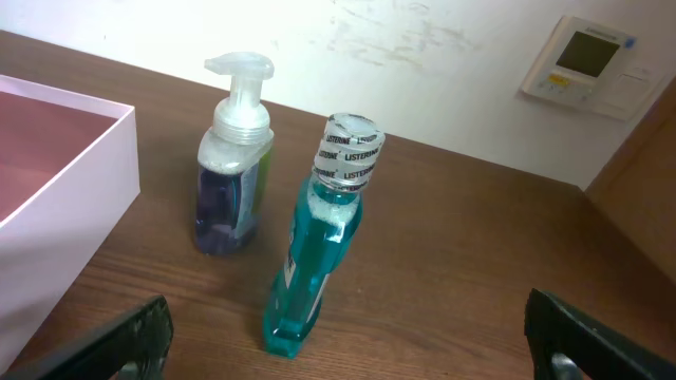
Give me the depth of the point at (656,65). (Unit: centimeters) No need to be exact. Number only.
57
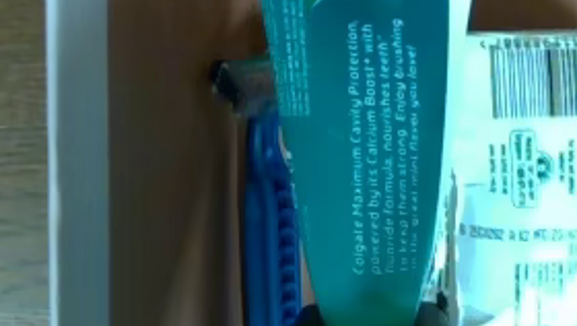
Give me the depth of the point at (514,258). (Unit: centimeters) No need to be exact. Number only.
13
